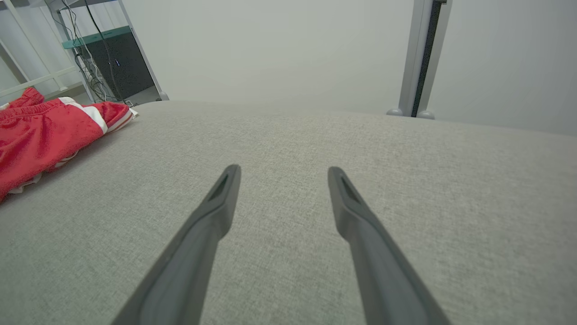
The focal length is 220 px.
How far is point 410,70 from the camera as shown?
1.652ft

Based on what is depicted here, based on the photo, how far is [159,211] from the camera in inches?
7.99

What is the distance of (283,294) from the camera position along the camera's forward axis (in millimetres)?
132

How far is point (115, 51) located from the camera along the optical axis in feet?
5.109

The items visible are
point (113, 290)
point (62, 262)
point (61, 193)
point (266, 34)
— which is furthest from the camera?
point (266, 34)

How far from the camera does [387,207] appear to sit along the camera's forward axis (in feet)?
0.560

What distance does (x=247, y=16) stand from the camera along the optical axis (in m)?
0.614

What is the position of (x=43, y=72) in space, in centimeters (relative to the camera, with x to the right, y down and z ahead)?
(-202.1, -72.2, 173.2)

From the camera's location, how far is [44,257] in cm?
18.2

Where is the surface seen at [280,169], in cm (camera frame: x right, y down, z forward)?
(-0.7, 1.0, 22.6)

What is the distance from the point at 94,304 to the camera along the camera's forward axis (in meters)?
0.144

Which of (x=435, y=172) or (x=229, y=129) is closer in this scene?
(x=435, y=172)

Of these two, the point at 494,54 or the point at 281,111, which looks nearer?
the point at 281,111

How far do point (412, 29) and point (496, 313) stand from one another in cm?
52.2

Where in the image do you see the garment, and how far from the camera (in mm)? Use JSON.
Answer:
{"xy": [41, 135], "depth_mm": 280}

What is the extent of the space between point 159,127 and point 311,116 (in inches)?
9.99

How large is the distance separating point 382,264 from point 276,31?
661 mm

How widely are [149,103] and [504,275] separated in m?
0.646
